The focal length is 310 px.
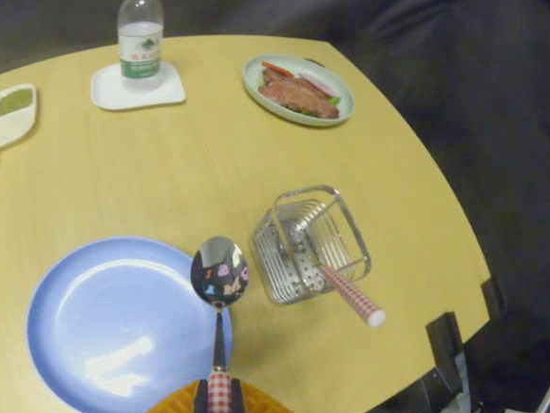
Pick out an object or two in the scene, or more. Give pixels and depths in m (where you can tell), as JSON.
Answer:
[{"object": "fork", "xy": [347, 288], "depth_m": 0.230}, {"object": "water bottle", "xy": [140, 35]}, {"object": "spoon", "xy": [219, 274], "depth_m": 0.195}, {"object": "blue plate", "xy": [114, 326], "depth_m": 0.263}, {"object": "wire cutlery holder", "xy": [309, 245]}]

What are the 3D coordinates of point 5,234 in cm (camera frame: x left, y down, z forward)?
(31.7, 2.0, 26.8)

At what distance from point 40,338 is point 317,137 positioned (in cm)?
49.3

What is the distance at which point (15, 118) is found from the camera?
323 millimetres

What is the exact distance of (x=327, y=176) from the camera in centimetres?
45.6

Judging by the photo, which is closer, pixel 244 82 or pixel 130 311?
pixel 130 311

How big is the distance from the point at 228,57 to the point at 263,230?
436 millimetres

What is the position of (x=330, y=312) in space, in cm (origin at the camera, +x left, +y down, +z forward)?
(-7.0, 14.2, 35.0)

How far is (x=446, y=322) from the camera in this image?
391 millimetres

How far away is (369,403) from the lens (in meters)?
0.306

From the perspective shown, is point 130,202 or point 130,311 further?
point 130,202

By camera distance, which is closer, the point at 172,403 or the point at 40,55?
the point at 172,403

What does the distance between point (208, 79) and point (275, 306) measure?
428 mm

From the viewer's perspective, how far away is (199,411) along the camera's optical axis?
3.58 inches

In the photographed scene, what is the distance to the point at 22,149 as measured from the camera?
0.324 metres

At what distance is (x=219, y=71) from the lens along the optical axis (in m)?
0.512

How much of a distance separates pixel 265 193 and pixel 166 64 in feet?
1.077

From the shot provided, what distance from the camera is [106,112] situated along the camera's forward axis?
1.299 feet
